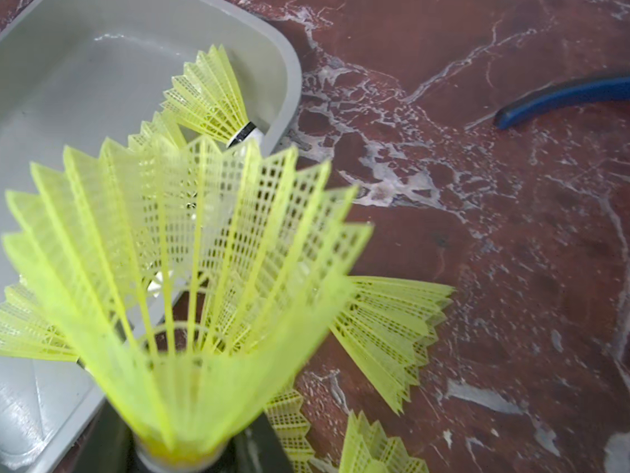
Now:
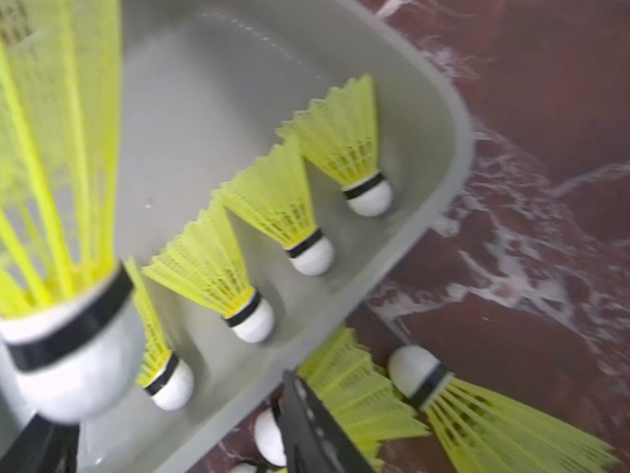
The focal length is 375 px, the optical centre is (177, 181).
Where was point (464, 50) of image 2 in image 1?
[318, 5]
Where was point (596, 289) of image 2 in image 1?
[457, 169]
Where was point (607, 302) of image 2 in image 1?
[467, 177]
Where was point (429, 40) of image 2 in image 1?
[288, 5]
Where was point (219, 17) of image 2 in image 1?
[111, 37]
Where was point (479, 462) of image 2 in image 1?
[352, 336]
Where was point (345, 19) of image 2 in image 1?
[195, 6]
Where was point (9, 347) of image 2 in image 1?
moved
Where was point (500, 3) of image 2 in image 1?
out of view
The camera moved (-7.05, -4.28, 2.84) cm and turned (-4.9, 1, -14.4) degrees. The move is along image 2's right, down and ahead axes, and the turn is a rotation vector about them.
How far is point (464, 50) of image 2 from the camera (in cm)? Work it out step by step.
Match in image 1: (318, 5)
Lens distortion: small, but non-square pixels can throw off triangulation
Depth ≈ 29.5 cm
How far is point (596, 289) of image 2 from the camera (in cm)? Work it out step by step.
Match in image 1: (457, 169)
Lens distortion: small, but non-square pixels can throw off triangulation
Depth ≈ 22.2 cm
